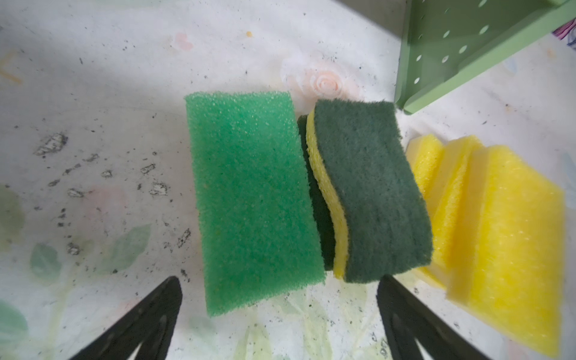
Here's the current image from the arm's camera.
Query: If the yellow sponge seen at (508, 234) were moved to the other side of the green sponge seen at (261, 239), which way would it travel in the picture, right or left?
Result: Left
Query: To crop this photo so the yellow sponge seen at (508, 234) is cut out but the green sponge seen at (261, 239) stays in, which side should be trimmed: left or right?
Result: Right
